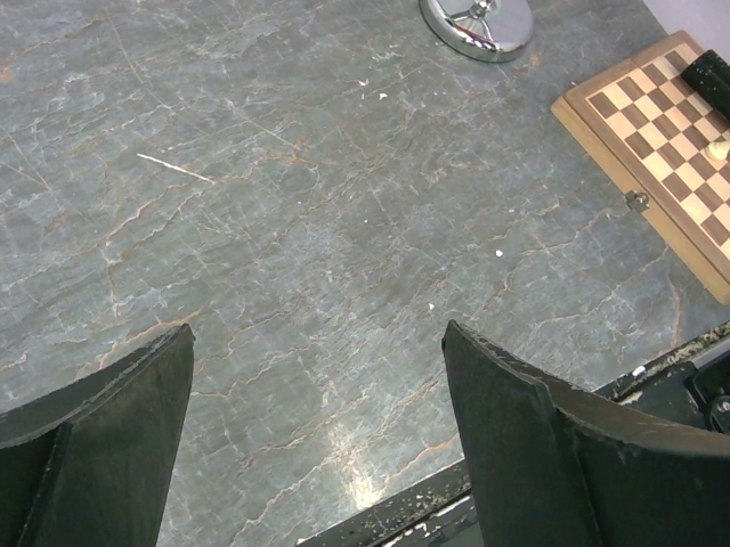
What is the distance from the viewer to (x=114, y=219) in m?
0.380

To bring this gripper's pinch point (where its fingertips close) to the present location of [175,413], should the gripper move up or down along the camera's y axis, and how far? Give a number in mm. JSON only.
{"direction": "down", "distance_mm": 18}

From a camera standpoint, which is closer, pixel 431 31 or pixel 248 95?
pixel 248 95

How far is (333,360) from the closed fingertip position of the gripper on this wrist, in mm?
252

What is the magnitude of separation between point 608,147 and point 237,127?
0.406 meters

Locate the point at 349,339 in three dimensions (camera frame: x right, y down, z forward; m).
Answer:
(-0.014, 0.054, 0.406)

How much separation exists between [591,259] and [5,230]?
53.3 centimetres

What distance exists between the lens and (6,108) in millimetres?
385

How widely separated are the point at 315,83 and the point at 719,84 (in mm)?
499

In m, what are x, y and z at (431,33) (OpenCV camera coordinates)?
(0.077, -0.281, 0.584)

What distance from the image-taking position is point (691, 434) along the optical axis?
77mm

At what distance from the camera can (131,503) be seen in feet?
0.317

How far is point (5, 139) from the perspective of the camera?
0.374 meters

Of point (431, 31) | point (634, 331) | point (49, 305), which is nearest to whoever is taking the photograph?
point (49, 305)

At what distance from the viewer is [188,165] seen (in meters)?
0.419

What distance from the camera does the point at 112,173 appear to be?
15.47 inches

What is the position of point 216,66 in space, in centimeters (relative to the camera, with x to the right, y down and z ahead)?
(-14.5, -20.1, 46.8)

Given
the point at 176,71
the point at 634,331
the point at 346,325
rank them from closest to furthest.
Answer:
the point at 346,325
the point at 176,71
the point at 634,331

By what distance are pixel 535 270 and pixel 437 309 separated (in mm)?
120

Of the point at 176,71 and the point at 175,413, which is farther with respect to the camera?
the point at 176,71

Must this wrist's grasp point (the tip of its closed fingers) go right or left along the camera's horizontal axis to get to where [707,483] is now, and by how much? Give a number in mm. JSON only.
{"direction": "right", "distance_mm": 48}

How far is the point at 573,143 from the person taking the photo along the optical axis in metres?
0.587

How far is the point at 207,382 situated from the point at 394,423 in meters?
0.148

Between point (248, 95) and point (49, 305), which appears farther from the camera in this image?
point (248, 95)

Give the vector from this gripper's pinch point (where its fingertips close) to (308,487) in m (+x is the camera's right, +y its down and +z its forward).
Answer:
(-0.027, 0.135, 0.204)

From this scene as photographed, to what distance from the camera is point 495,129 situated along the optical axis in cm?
55.5

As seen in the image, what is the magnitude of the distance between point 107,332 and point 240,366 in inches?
3.92
